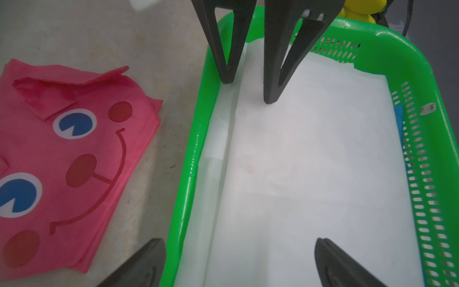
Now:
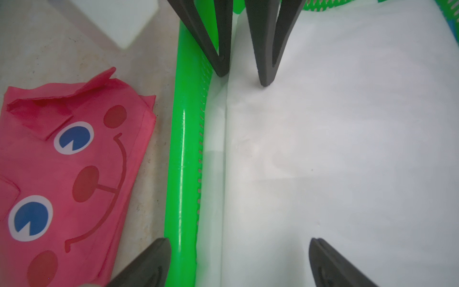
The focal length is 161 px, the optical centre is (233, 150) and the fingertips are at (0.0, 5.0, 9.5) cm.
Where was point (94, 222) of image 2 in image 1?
[84, 209]
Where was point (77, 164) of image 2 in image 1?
[75, 150]
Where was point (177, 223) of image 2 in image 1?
[179, 225]
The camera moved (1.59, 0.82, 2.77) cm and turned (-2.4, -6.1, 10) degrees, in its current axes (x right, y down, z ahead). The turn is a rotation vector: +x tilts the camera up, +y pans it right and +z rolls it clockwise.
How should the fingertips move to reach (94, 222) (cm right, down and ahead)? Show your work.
Same point in image 1: (84, 209)
Lens distortion: small
With the camera's turn undone = (84, 209) rotated by (2.4, 6.1, -10) degrees = (125, 218)
Disparity in x = 125 - 94 = 31 px
Pixels from centre = 125 - 233 = -108 px
Depth = (focal length * move right - pixels from centre * move ahead) / disparity = (161 * 1.59 - (-108) * 2.77) / 31 = (255.99 - (-299.16)) / 31 = 555.15 / 31 = 17.9 cm
Right of the camera ≈ -15.6 cm
Down from the camera ≈ 7.6 cm
From the fingertips = (right, down, depth) - fingertips = (-15.6, 7.6, 17.9) - (0.0, 5.0, 9.5) = (-15.6, 2.6, 8.4) cm
Between the fingers? no
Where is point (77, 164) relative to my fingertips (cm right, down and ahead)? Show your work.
Same point in image 1: (75, 150)
Lens distortion: small
With the camera's turn undone = (75, 150) rotated by (2.4, 6.1, -10) degrees = (107, 167)
Disparity in x = 107 - 77 = 30 px
Pixels from centre = 107 - 233 = -126 px
Depth = (focal length * move right - pixels from centre * move ahead) / disparity = (161 * 1.59 - (-126) * 2.77) / 30 = (255.99 - (-349.02)) / 30 = 605.01 / 30 = 20.2 cm
Right of the camera ≈ -19.8 cm
Down from the camera ≈ 1.6 cm
From the fingertips = (right, down, depth) - fingertips = (-19.8, 1.6, 20.2) - (0.0, 5.0, 9.5) = (-19.8, -3.4, 10.7) cm
Between the fingers? no
